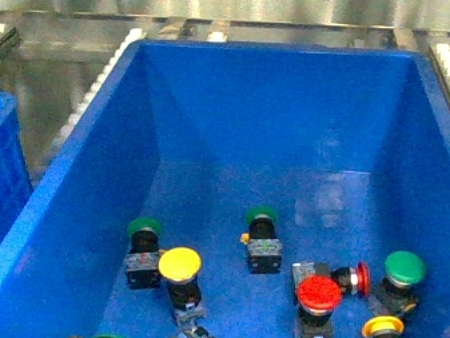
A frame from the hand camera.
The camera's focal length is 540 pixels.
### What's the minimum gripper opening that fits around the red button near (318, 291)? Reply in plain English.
roughly 4.1 cm

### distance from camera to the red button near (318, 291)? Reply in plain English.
It's about 48.7 cm away.

